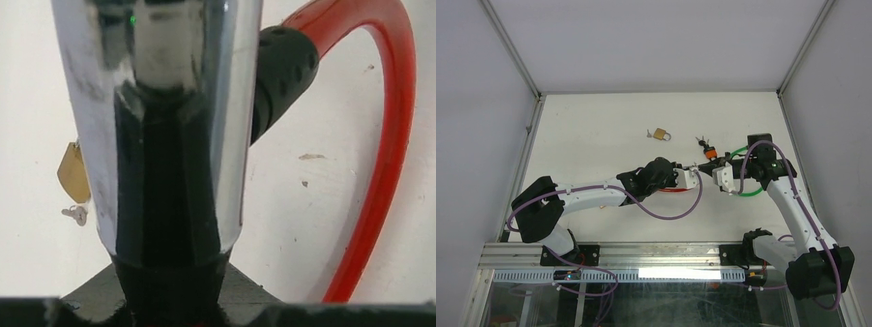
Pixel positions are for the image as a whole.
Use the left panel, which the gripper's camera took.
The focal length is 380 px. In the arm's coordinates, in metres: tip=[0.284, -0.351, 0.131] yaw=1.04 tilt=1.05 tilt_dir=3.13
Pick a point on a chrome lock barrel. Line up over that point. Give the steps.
Chrome lock barrel: pixel (156, 98)
Going straight down, the gripper lands at: (296, 215)
Error right in the image ≈ 0.063 m (measured parallel to the ground, though from here the point appears left of the landing spot)
Error up in the image ≈ 0.033 m
Image right, in the arm's axes = (cos(yaw), sin(yaw)) = (cos(1.04), sin(1.04)) = (0.506, 0.862)
Image up, in the arm's axes = (-sin(yaw), cos(yaw)) = (-0.862, 0.506)
Move = error right × image right + error up × image up = 0.063 × (0.506, 0.862) + 0.033 × (-0.862, 0.506) = (0.003, 0.071) m
Goal = tip + move = (0.284, -0.351) + (0.003, 0.071) = (0.287, -0.280) m
Distance to move = √(0.003² + 0.071²) = 0.071 m
Lined up before the move (within 0.02 m)? 0.071 ≥ 0.02, so no
